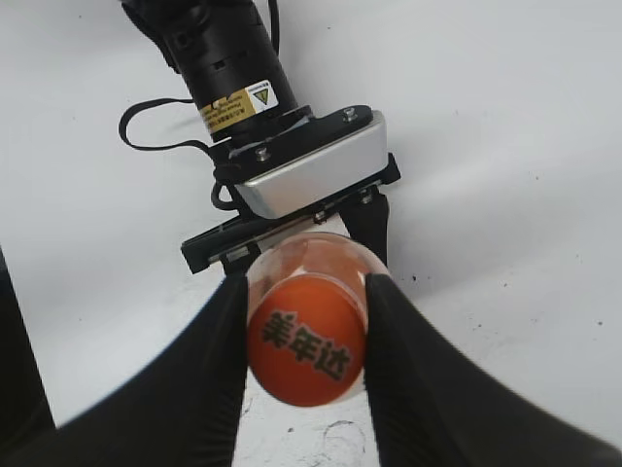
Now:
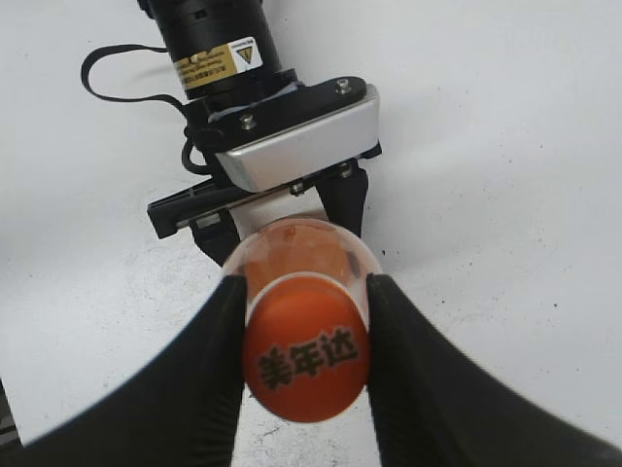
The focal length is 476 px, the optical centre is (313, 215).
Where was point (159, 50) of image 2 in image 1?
[187, 101]
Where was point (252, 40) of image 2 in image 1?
[267, 83]
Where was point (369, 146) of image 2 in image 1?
[380, 167]
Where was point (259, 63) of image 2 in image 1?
[275, 103]
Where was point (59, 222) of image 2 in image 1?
[104, 267]
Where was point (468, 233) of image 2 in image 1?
[499, 254]
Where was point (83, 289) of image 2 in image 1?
[126, 330]
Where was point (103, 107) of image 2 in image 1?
[140, 158]
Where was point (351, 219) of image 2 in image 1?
[375, 242]
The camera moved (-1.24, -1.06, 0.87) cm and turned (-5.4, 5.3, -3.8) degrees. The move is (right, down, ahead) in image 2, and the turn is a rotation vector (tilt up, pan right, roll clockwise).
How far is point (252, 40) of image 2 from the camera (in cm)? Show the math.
In image 1: (267, 83)
Lens distortion: small
Corrected for the turn = (267, 83) rotated by (5.4, -5.3, 3.8) degrees = (231, 27)
Disparity in x = 231 - 252 = -21 px
Pixels from centre = 231 - 313 = -82 px
Depth = (focal length * move right - pixels from centre * move ahead) / disparity = (476 * (-1.24) - (-82) * 0.87) / (-21) = (-590.24 - (-71.34)) / (-21) = -518.9 / (-21) = 24.7 cm
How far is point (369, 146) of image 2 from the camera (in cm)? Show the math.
In image 1: (380, 167)
Lens distortion: small
Corrected for the turn = (380, 167) rotated by (5.4, -5.3, 3.8) degrees = (341, 125)
Disparity in x = 341 - 369 = -28 px
Pixels from centre = 341 - 313 = 28 px
Depth = (focal length * move right - pixels from centre * move ahead) / disparity = (476 * (-1.24) - 28 * 0.87) / (-28) = (-590.24 - 24.36) / (-28) = -614.6 / (-28) = 21.9 cm
